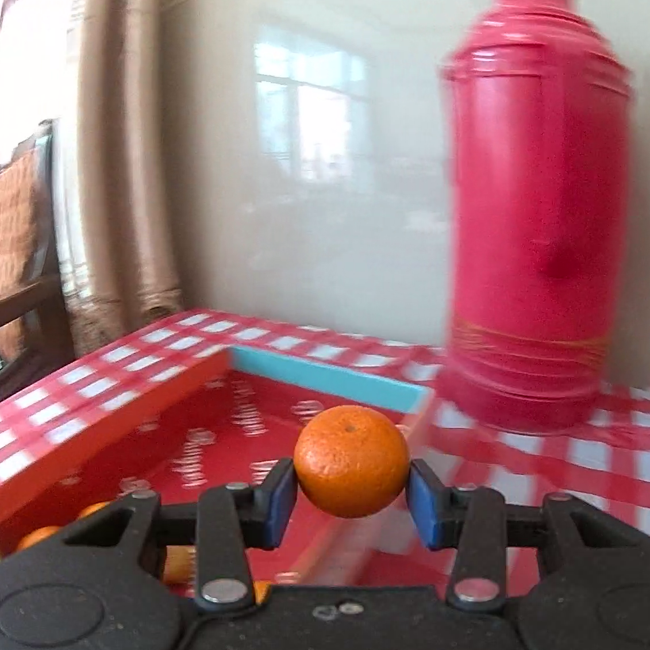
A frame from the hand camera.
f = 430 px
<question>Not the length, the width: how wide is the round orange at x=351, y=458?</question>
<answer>0.032m.</answer>
